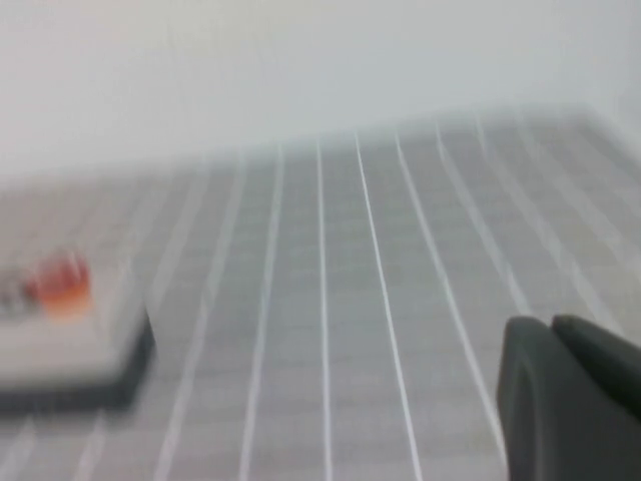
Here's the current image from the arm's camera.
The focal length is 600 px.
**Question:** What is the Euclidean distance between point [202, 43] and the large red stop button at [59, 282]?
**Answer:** 17.3 inches

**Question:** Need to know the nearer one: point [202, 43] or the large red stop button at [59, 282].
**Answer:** The large red stop button at [59, 282]

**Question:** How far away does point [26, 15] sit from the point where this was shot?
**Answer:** 28.0 inches

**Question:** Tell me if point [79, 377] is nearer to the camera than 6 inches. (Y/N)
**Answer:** N

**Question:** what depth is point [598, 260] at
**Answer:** 19.1 inches

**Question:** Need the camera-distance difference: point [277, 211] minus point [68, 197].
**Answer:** -4.4 inches

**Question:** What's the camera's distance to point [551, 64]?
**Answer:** 29.9 inches

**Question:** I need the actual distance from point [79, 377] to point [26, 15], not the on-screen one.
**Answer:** 20.4 inches

